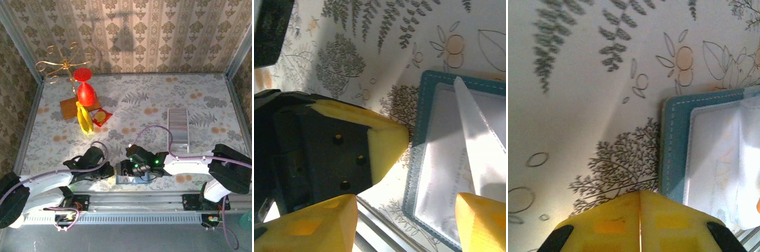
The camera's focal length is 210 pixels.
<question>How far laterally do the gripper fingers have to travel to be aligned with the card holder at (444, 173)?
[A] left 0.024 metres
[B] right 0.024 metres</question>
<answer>[B]</answer>
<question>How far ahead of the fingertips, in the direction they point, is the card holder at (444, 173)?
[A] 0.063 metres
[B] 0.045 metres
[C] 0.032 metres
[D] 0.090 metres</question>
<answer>[C]</answer>
